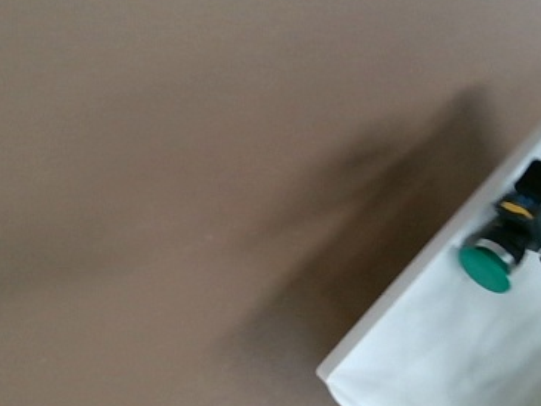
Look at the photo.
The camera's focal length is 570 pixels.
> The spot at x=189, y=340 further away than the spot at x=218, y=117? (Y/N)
Y
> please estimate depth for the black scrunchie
not found
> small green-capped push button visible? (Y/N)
Y
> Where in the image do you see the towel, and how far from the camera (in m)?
not visible
